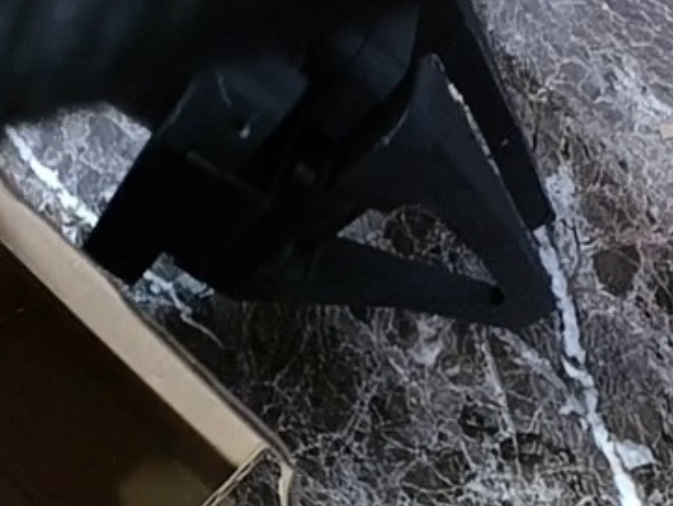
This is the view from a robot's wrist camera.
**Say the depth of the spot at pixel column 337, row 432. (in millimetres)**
206

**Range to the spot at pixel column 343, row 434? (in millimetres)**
205

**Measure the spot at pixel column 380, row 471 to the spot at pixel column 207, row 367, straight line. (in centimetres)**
7.2

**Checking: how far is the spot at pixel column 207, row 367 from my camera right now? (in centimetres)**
22.4

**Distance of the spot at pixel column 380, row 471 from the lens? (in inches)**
7.9

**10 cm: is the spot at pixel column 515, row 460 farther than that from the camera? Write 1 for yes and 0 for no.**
1

